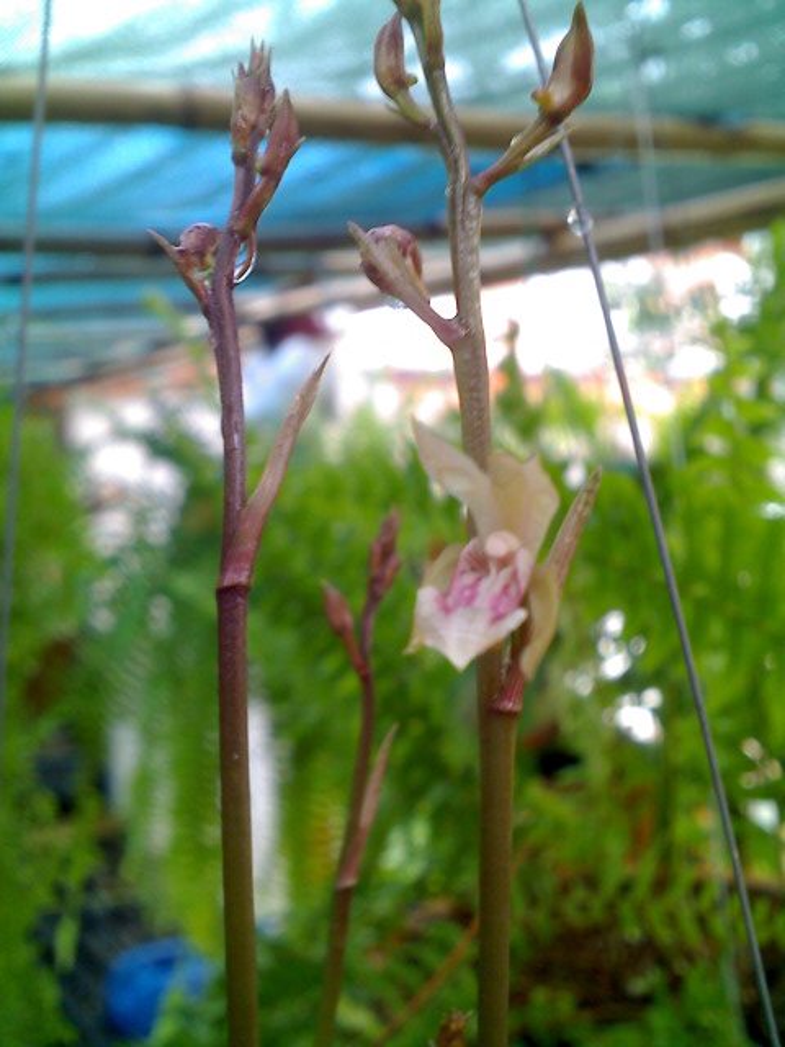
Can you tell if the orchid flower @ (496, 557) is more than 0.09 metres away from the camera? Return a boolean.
true
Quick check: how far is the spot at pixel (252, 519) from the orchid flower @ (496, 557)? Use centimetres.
3.6 centimetres
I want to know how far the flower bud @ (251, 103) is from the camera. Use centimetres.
24.6 centimetres
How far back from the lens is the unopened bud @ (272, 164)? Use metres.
0.243 metres
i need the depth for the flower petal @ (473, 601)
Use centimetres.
22.3 centimetres
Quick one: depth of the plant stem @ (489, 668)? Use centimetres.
23.4 centimetres
